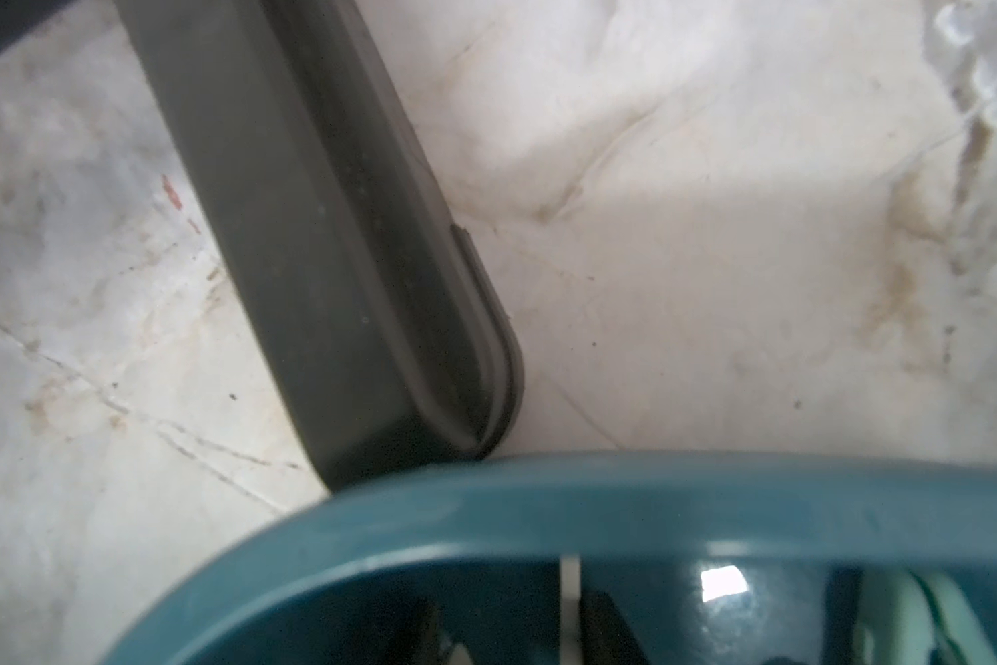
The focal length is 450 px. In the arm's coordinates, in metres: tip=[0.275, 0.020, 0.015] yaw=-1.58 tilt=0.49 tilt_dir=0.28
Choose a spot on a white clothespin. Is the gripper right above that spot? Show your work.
White clothespin: pixel (571, 632)
Where the gripper would land: (517, 617)
Gap right in the picture ≈ 0.012 m
Gap up in the picture ≈ 0.001 m
Picture right, in the arm's axes = (cos(yaw), sin(yaw)) = (cos(-1.58), sin(-1.58)) = (-0.009, -1.000)
Picture up, in the arm's axes = (-sin(yaw), cos(yaw)) = (1.000, -0.009)
Move = gap right × picture right + gap up × picture up = 0.012 × (-0.009, -1.000) + 0.001 × (1.000, -0.009) = (0.001, -0.012) m
Target = tip + move = (0.275, 0.020) + (0.001, -0.012) = (0.276, 0.008) m
Distance to move = √(0.001² + (-0.012)²) = 0.012 m
Lined up (within 0.02 m)? 0.012 < 0.02, so yes
